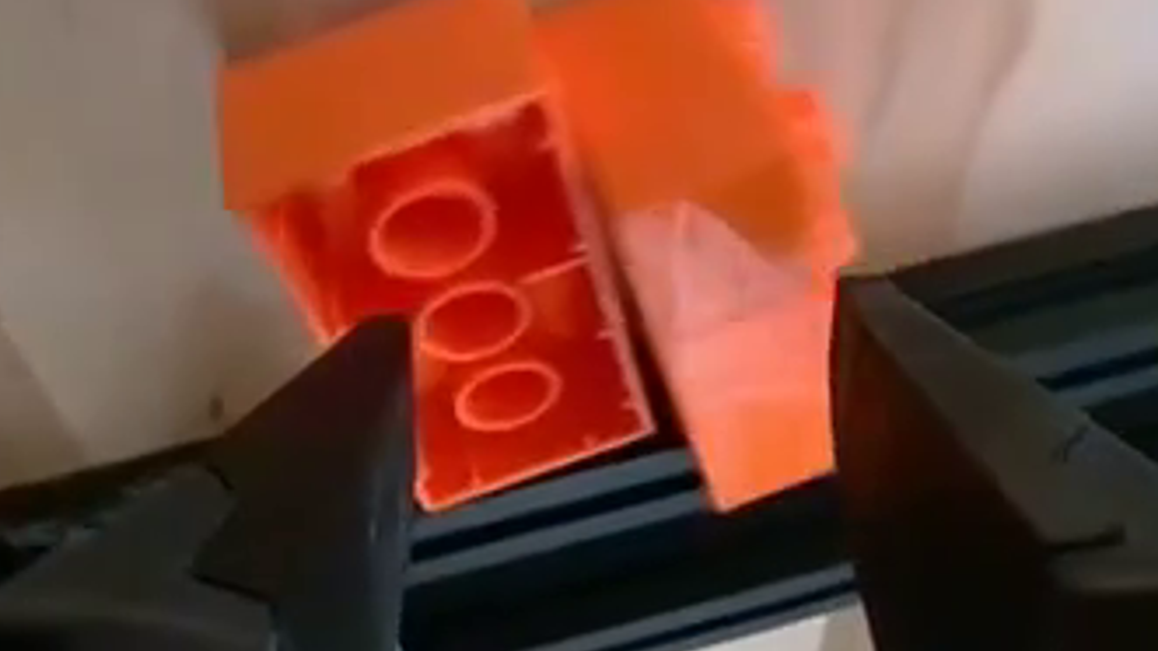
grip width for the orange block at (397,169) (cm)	3
